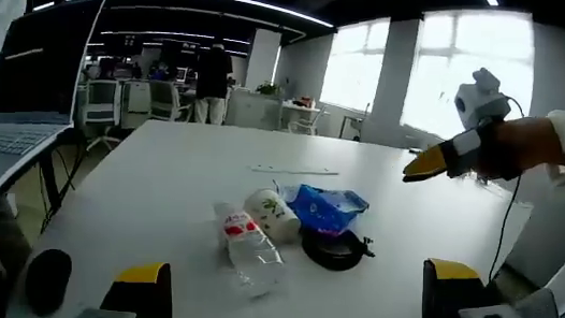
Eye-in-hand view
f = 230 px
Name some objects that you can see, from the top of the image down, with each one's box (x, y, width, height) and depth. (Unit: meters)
1. office chair: [149, 82, 43, 40]; 2.375 m
2. office chair: [288, 106, 37, 29]; 3.137 m
3. blue plastic package: [278, 184, 92, 51]; 0.409 m
4. white paper cup: [244, 189, 57, 54]; 0.355 m
5. clear plastic bottle: [215, 203, 70, 95]; 0.259 m
6. black tape roll: [301, 229, 74, 42]; 0.355 m

